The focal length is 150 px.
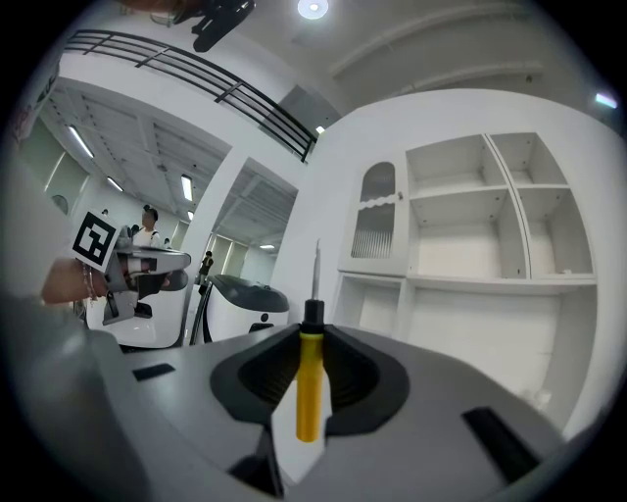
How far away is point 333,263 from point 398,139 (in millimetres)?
1141

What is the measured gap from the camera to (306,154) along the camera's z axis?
2.218 meters

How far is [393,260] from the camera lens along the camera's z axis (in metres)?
0.493

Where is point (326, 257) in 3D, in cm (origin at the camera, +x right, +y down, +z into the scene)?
(8.1, 4.1, 110.2)

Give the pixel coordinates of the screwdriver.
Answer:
(310, 390)

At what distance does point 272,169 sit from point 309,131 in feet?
4.645

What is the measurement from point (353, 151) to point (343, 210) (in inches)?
29.63

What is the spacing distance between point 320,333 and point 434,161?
94.9 cm

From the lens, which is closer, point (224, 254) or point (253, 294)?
point (253, 294)

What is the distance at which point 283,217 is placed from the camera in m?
3.519

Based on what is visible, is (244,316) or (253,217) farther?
(253,217)

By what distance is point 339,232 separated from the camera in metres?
1.094

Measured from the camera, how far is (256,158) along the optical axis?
58.83 inches

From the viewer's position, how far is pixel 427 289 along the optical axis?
57.5cm

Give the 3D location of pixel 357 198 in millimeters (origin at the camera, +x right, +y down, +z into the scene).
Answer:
(213, -277, 726)

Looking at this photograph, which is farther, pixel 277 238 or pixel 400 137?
pixel 277 238

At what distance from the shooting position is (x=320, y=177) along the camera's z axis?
5.281 feet

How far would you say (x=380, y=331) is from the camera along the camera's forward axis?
0.660m
